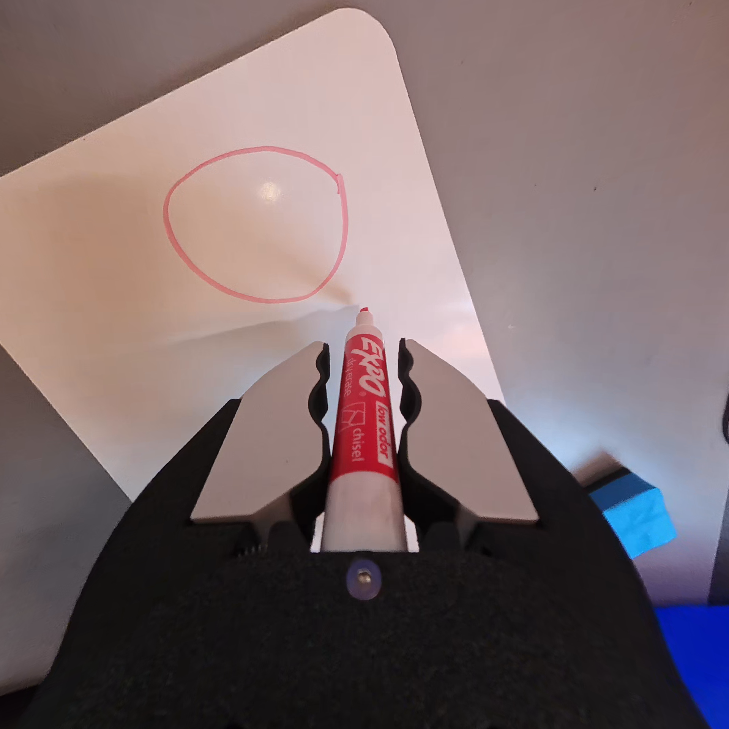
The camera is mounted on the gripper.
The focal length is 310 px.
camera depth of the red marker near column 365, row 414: 8.4 centimeters.
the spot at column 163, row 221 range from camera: 14.5 centimeters.
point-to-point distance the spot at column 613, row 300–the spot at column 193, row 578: 22.3 centimeters.
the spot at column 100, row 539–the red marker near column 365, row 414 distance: 22.0 centimeters.
